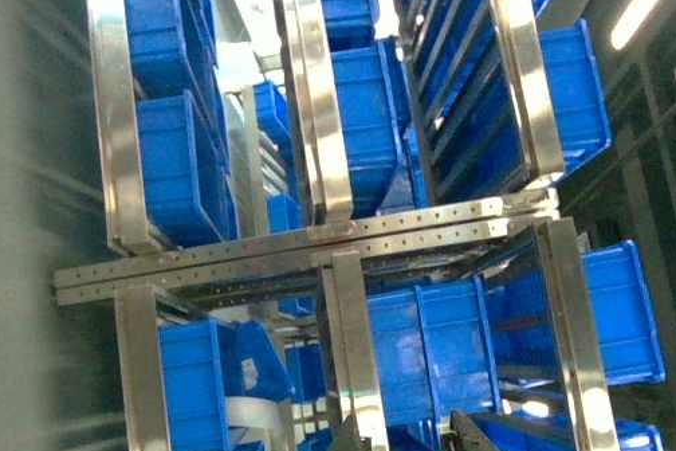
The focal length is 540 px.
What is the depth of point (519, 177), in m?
1.41
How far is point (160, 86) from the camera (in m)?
1.59
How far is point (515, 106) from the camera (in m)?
1.39
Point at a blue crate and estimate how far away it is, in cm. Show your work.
Location: (352, 12)
Edge pixels: (323, 10), (376, 1)
Span in the image = √((376 - 323)² + (10 - 1)²) = 54 px
Real span ≈ 14.9 cm
Distance from the camera = focal length · real span / span in the image = 540 · 14.9 / 54 = 149.0 cm
